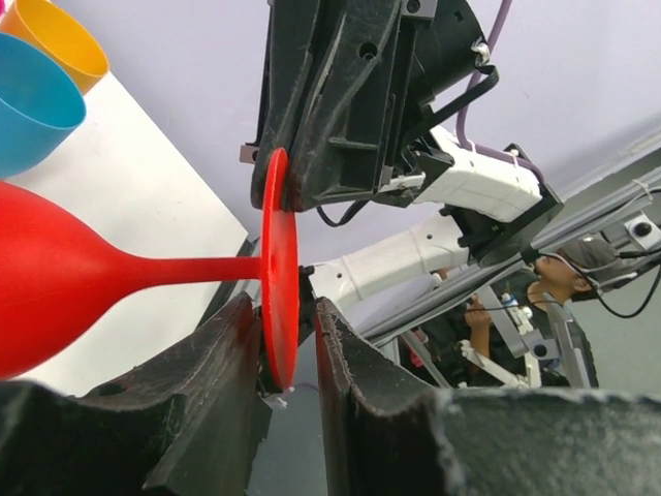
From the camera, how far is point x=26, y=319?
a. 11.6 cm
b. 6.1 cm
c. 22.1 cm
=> a.
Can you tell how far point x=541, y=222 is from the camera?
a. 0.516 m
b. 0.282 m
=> a.
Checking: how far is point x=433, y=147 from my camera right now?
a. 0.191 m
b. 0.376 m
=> b.
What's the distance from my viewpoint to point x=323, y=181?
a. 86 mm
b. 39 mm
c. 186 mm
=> c.
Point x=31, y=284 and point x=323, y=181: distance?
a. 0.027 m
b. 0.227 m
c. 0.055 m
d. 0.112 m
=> d.
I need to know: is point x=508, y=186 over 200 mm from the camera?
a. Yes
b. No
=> a.
